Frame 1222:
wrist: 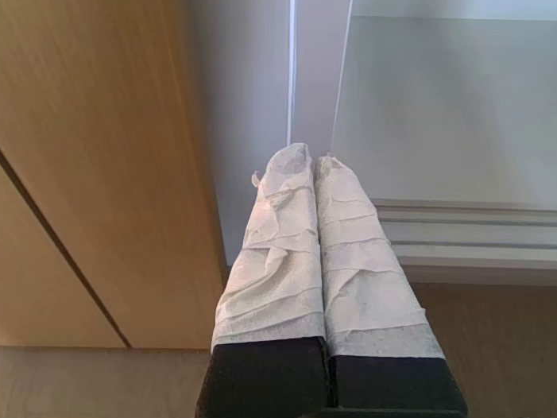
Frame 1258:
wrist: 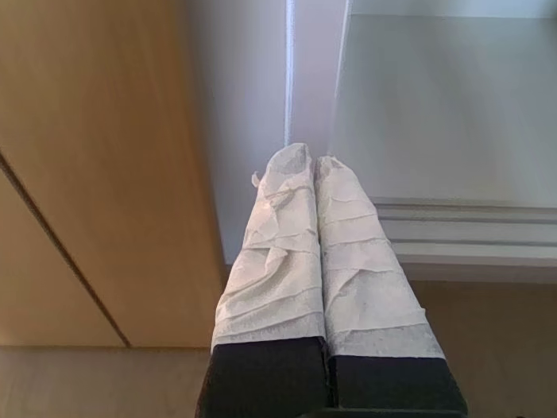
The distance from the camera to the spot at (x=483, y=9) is 1083 millimeters.
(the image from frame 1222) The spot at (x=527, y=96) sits 994 millimeters from the camera.
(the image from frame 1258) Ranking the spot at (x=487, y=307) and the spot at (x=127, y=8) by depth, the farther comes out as the spot at (x=487, y=307).
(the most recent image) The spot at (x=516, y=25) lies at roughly 1092 millimeters from the camera.
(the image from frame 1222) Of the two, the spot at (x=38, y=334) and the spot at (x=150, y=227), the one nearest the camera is the spot at (x=150, y=227).
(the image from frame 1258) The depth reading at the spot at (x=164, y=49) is 306 millimeters.
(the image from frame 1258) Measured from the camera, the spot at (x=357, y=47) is 1029 millimeters away.
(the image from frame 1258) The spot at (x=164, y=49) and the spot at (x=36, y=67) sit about 82 millimeters from each other.
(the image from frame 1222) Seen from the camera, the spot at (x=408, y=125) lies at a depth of 944 millimeters.
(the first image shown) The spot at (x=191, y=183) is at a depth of 418 millimeters.
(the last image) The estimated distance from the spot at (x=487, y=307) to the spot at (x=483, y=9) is 627 millimeters.
